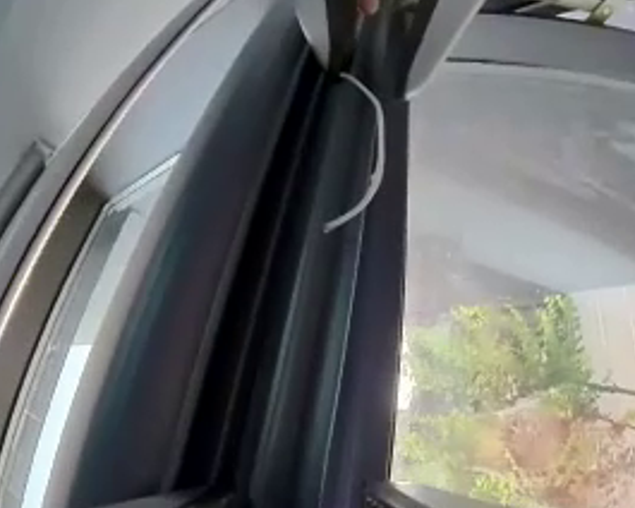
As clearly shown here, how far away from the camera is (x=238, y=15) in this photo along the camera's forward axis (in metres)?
0.40

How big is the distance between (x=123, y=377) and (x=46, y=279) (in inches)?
26.85

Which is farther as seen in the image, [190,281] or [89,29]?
[89,29]

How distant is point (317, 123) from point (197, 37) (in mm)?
373

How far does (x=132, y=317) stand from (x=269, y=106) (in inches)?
4.29

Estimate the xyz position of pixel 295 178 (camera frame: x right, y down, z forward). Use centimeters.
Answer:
(-0.9, -3.2, 15.2)

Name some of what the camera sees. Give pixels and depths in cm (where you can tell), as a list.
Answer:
- dark pull bar (334, 317): 12.3 cm
- thin cord (379, 149)

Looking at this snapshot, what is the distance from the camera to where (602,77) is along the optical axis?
0.32 metres

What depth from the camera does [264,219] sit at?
0.462ft

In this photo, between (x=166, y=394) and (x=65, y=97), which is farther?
(x=65, y=97)

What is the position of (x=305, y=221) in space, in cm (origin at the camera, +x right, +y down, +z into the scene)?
(-0.5, -1.2, 13.9)

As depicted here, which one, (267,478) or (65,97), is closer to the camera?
(267,478)

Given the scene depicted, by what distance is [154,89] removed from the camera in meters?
0.51

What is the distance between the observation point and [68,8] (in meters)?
0.42

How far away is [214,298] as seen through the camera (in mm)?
121

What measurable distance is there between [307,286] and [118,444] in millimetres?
82

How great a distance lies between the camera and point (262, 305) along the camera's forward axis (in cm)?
12.6

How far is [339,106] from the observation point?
17.1cm
